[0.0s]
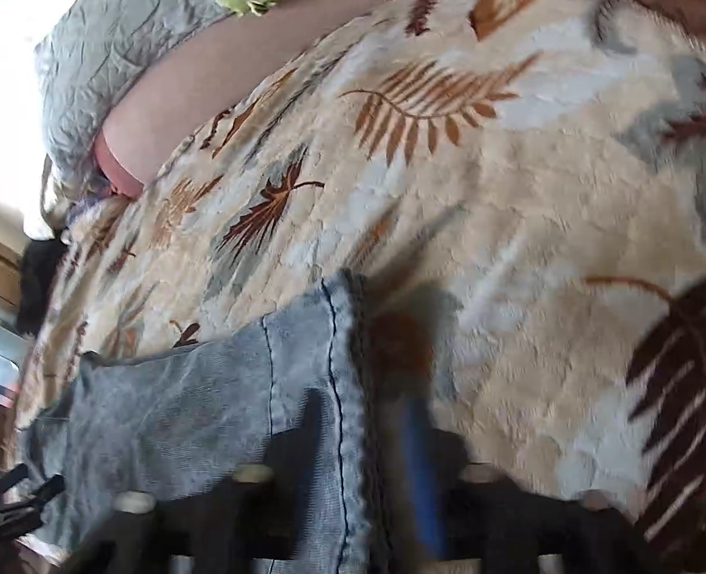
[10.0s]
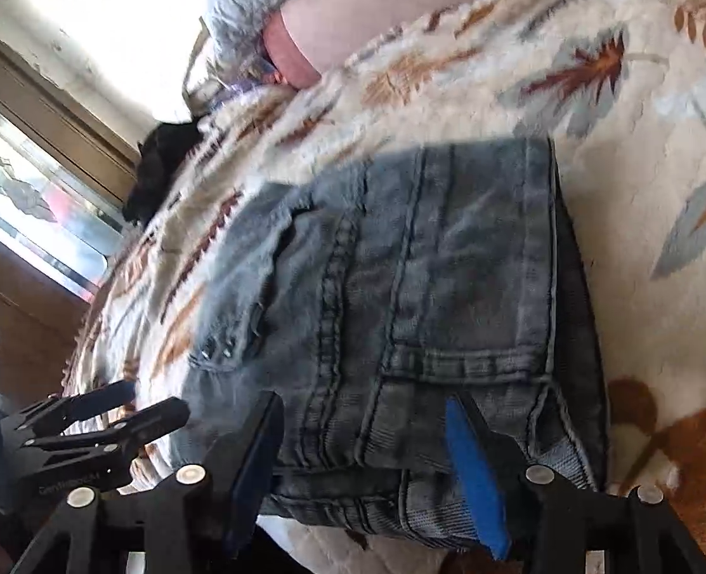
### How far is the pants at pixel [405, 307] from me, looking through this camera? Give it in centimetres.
Around 16.1 cm.

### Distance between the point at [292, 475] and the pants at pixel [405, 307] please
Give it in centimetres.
Around 9.0 cm.

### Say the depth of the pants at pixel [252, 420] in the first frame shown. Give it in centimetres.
Around 21.1 cm.

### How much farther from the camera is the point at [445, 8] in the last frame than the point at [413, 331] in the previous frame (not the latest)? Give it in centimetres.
32.0 cm.

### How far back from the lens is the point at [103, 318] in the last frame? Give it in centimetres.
Around 65.5 cm.

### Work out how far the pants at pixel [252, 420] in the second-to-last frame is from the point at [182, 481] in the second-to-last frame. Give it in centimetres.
Around 8.2 cm.

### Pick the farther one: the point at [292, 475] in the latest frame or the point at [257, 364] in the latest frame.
The point at [257, 364] in the latest frame.

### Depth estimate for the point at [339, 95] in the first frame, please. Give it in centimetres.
Around 35.6 cm.

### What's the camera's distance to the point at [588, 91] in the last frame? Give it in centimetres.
Around 21.5 cm.

